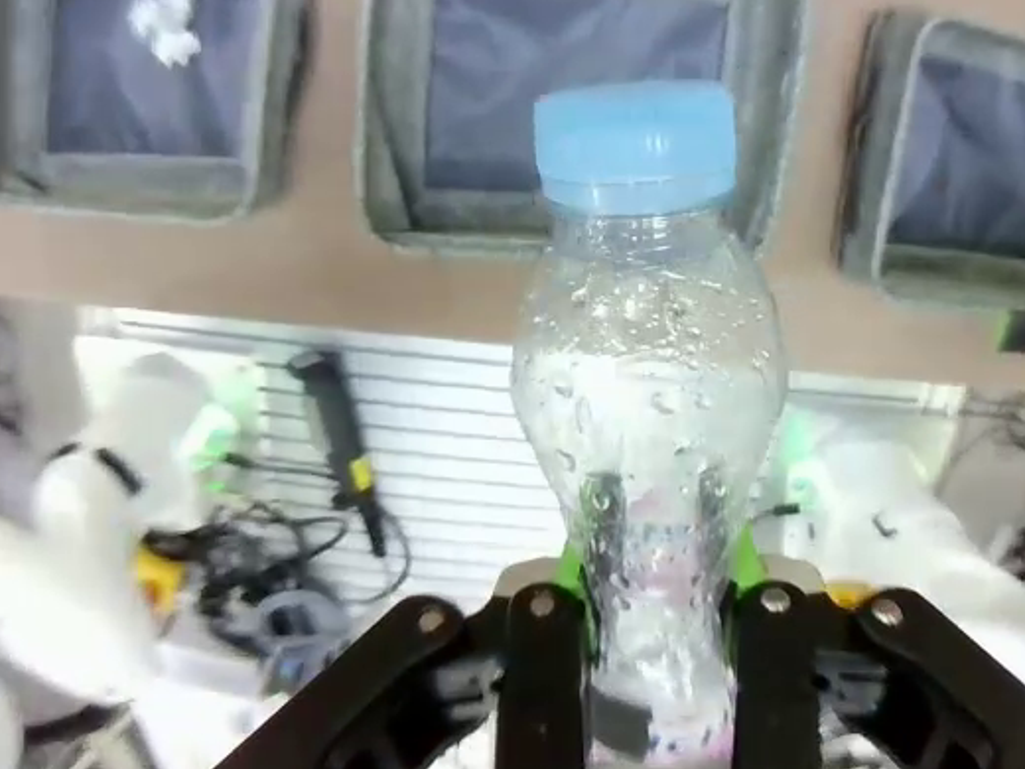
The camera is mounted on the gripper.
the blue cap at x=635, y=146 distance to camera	3.7 inches.
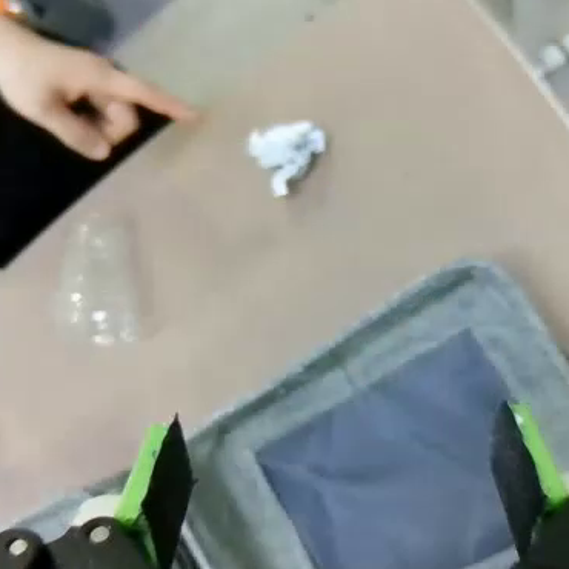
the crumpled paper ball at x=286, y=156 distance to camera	17.6 inches.
